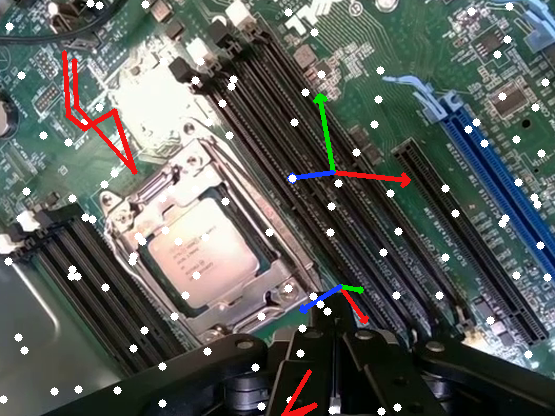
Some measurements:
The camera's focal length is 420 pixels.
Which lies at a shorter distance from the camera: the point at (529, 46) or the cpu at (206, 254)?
The point at (529, 46) is nearer the lens.
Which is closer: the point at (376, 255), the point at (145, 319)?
I'd say the point at (376, 255).
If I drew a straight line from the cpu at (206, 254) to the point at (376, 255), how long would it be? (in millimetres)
I'd say 72 millimetres.
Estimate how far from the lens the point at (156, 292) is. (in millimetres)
Somewhere near 199 millimetres.
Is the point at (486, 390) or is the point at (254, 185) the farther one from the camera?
Probably the point at (254, 185).
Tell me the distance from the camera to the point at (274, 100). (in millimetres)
I'd say 162 millimetres.
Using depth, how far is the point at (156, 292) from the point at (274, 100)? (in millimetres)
~106 millimetres
